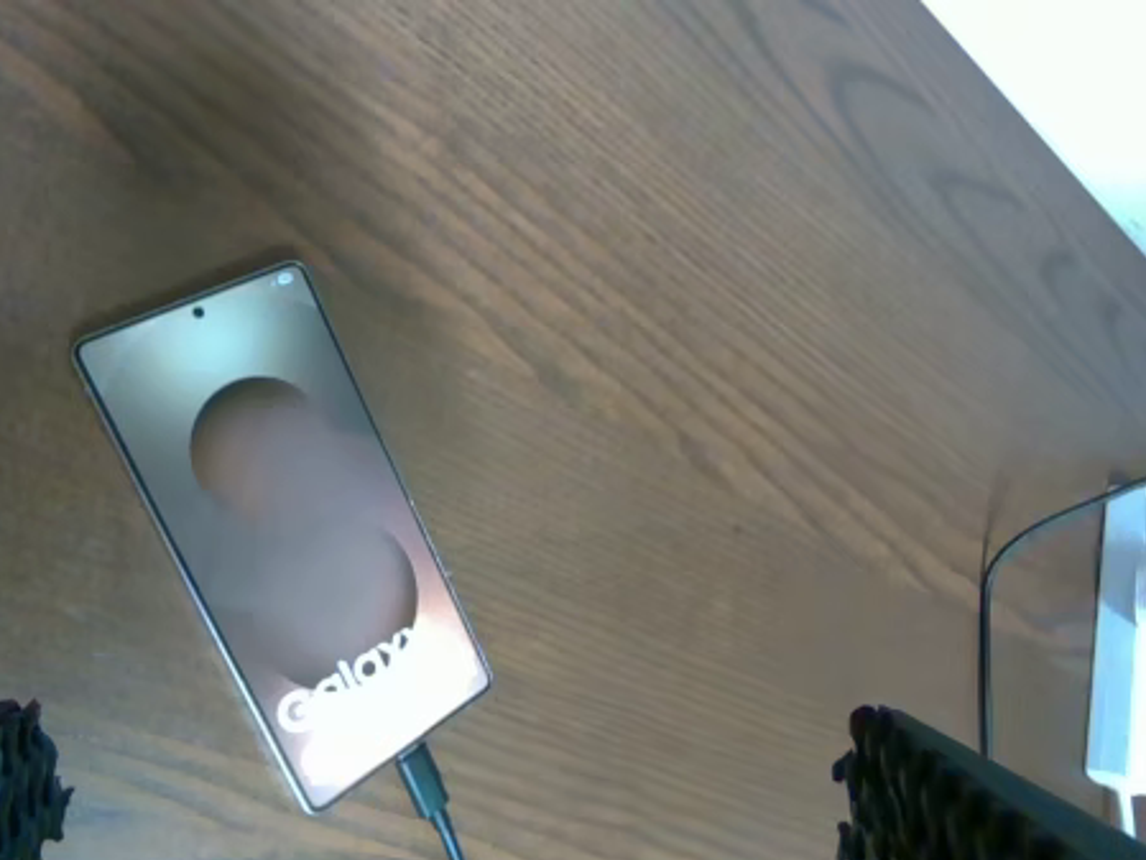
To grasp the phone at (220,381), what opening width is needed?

7.6 centimetres

